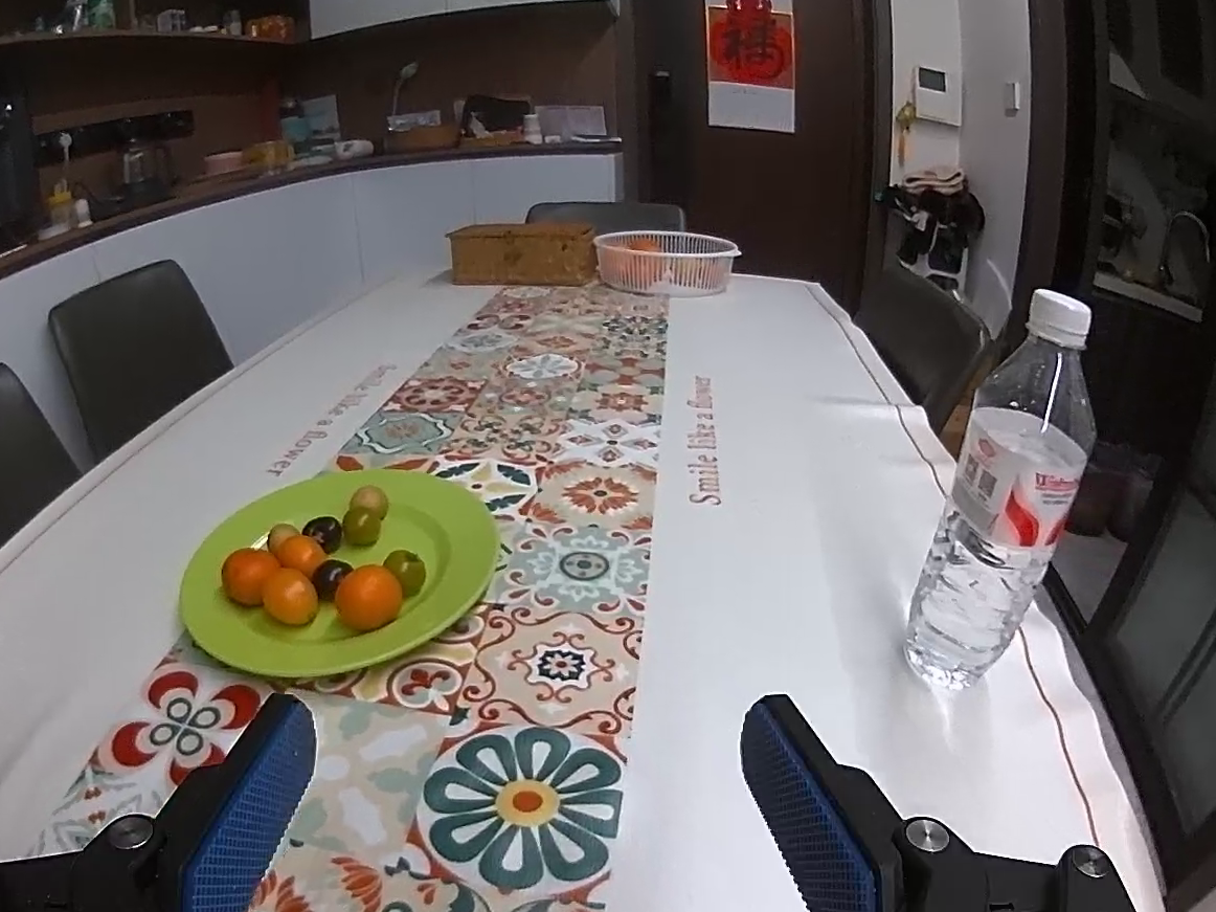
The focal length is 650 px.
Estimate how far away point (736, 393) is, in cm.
66.1
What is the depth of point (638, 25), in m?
1.786
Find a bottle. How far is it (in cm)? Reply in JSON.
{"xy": [1028, 448], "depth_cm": 23.0}
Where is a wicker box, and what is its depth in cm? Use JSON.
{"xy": [487, 254], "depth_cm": 109.6}
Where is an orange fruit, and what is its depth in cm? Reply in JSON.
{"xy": [370, 595], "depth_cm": 35.6}
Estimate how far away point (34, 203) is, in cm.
107.0
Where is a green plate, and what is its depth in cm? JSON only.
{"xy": [434, 519], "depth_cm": 45.7}
